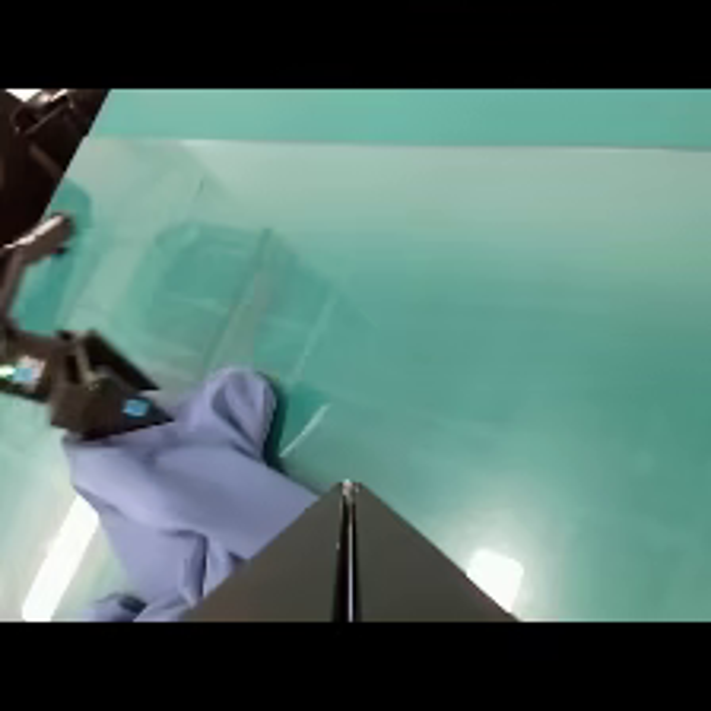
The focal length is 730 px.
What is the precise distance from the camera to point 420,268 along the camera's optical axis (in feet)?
2.089

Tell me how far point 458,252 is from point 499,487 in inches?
8.38

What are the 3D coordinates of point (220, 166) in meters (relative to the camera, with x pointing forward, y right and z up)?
(0.826, -0.099, 0.259)

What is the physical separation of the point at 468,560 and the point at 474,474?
0.063 m

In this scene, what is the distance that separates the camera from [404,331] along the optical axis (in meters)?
0.616

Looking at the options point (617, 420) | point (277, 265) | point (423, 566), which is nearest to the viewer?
point (423, 566)

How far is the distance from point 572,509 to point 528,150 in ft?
1.033

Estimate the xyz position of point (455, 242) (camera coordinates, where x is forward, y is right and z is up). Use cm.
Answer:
(62.8, 12.7, 13.1)

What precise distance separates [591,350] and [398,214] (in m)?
0.230

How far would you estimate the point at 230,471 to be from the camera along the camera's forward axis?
587 millimetres

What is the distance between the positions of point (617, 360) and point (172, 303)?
45.6cm

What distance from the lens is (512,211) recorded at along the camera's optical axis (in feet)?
2.002

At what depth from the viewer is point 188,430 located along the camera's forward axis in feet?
2.070

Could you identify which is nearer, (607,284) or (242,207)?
(607,284)

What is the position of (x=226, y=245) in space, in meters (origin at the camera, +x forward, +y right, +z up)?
(0.771, -0.086, 0.158)

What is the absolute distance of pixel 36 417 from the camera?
0.840m

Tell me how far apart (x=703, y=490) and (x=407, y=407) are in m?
0.215

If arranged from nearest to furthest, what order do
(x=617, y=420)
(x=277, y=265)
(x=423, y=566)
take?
(x=423, y=566) → (x=617, y=420) → (x=277, y=265)

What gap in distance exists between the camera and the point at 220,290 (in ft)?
2.466

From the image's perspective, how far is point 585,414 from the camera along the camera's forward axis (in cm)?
51.4

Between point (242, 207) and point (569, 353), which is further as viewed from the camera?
point (242, 207)

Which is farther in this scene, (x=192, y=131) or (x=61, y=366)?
(x=192, y=131)

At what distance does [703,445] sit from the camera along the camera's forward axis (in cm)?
47.0
